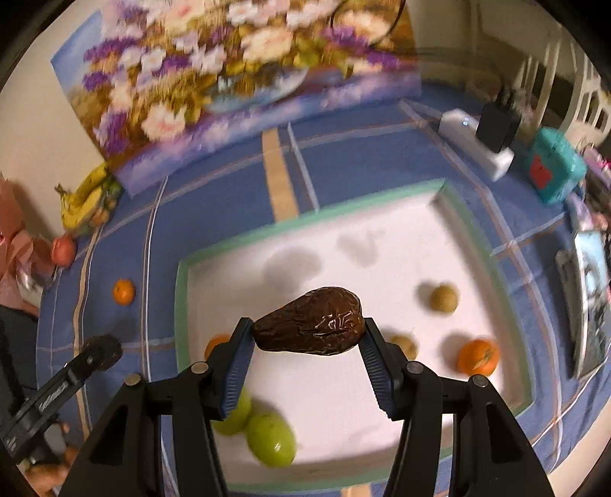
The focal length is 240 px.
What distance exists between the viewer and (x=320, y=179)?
25.6 centimetres

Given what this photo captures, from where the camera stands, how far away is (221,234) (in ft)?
0.843

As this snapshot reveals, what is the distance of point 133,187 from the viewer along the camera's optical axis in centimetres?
34.9

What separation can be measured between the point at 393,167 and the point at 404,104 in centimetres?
17.8

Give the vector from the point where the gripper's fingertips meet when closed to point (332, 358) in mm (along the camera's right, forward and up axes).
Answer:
(22, 51, -42)

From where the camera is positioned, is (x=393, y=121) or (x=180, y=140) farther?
(x=180, y=140)

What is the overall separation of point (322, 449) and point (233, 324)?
0.461ft

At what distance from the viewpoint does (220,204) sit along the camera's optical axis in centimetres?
27.9

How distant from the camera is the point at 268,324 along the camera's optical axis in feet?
0.335

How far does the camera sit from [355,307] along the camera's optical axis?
10.1 cm

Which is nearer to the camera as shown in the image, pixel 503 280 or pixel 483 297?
pixel 503 280

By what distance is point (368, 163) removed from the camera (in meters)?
0.256

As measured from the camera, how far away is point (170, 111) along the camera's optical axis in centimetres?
26.8

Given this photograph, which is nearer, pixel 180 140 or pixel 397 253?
pixel 397 253

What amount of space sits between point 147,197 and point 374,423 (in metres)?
0.462

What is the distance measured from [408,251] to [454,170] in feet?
0.455

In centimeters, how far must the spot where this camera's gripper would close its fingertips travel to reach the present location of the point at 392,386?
7.0

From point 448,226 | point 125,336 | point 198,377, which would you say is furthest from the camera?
point 125,336

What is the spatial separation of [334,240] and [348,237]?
1.4 cm

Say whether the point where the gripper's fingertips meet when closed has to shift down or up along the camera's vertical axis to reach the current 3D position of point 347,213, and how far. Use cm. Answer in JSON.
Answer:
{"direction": "up", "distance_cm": 8.3}

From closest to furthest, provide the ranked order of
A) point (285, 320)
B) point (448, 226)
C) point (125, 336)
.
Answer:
point (285, 320), point (448, 226), point (125, 336)

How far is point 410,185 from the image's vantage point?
0.230 m

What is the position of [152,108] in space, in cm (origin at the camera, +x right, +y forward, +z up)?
(-24.2, 25.3, 24.5)

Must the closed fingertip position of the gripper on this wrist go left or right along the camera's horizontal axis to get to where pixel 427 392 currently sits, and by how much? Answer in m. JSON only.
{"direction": "right", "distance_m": 0.037}

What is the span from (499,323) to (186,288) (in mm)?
306

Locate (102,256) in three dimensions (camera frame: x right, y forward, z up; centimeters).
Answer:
(-37.4, 31.6, 1.1)

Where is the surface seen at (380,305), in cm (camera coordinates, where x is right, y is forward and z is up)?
(6.4, 18.9, -3.7)
